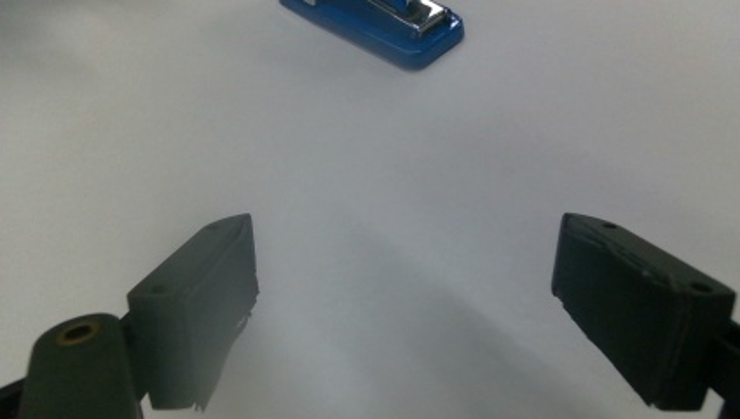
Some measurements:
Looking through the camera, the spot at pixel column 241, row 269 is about 89 mm away.
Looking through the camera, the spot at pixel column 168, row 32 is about 261 mm away.
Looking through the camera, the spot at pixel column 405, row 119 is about 196 mm away.
